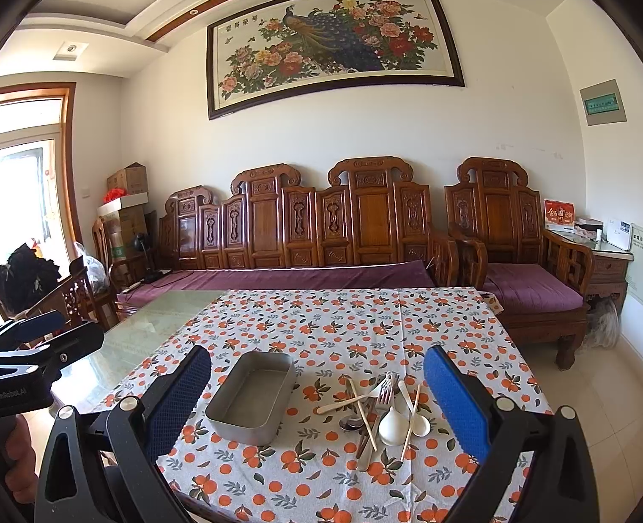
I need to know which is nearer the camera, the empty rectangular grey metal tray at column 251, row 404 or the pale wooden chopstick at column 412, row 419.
pale wooden chopstick
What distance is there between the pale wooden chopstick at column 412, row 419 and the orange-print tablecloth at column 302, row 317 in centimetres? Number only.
49
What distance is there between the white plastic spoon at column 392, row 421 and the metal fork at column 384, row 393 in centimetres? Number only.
7
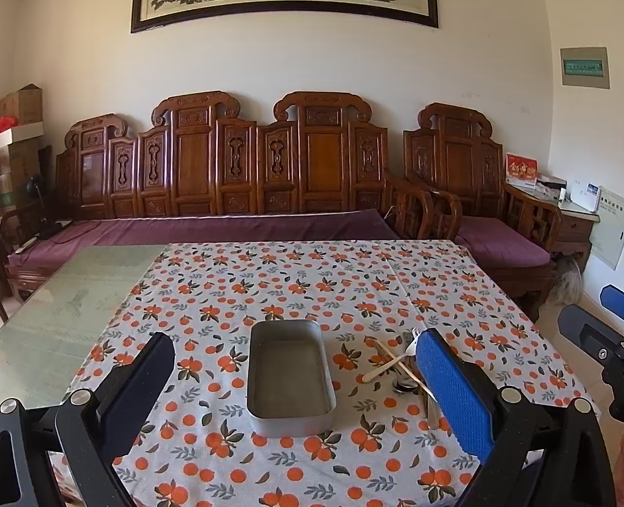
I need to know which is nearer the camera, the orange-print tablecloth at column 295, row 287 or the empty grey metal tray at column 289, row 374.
empty grey metal tray
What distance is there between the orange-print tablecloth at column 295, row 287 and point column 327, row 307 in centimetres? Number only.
11
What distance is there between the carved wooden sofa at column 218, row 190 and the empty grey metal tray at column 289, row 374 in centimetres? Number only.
127
